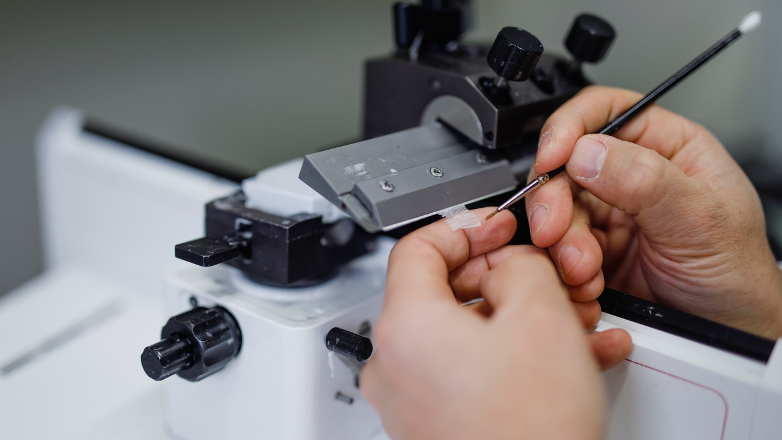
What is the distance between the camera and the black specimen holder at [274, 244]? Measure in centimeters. Around 33.9 centimetres
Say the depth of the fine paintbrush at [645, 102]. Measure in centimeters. Around 34.3 centimetres
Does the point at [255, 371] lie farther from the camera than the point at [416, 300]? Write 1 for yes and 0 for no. 1
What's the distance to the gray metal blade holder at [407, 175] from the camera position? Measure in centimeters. Around 31.4 centimetres
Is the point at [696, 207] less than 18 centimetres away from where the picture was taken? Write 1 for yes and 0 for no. 0
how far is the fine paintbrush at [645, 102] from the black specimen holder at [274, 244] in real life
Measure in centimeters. Around 15.8 centimetres
